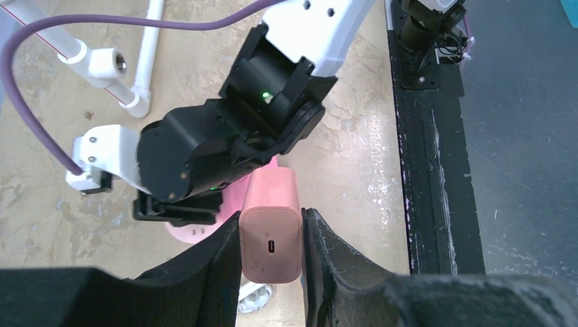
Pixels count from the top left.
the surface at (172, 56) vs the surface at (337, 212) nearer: The surface at (337, 212)
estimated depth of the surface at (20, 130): 0.50 meters
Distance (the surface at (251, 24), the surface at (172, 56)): 0.16 meters
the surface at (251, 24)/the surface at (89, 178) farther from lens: The surface at (251, 24)
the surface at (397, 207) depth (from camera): 0.47 meters
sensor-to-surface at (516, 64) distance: 0.54 meters
